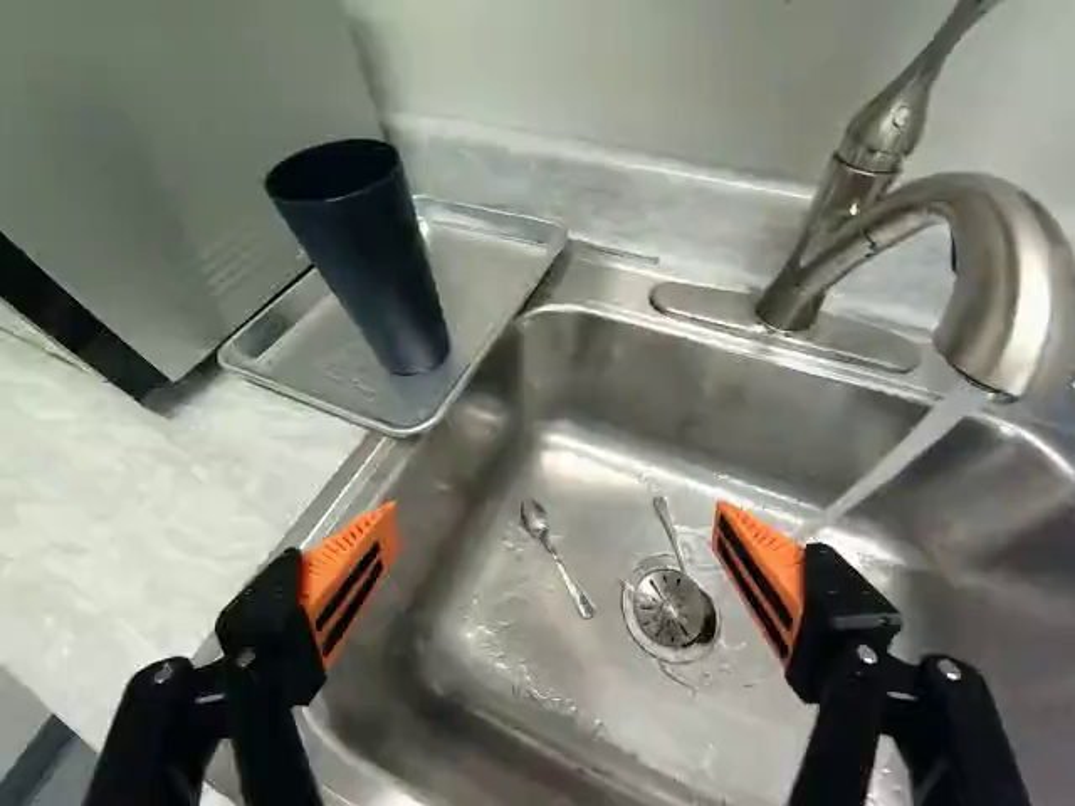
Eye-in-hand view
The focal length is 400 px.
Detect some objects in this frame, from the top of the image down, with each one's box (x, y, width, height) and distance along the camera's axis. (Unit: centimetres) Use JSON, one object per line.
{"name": "metal faucet", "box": [756, 0, 319, 396], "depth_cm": 15.3}
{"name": "dark blue cup", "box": [265, 139, 185, 235], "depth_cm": 24.1}
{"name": "metal tray", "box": [218, 196, 348, 241], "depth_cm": 47.6}
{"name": "stainless steel sink", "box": [287, 252, 788, 554], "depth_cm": 43.1}
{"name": "metal spoon", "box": [521, 499, 74, 121], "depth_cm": 51.2}
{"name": "metal sink strainer", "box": [621, 554, 100, 109], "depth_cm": 46.4}

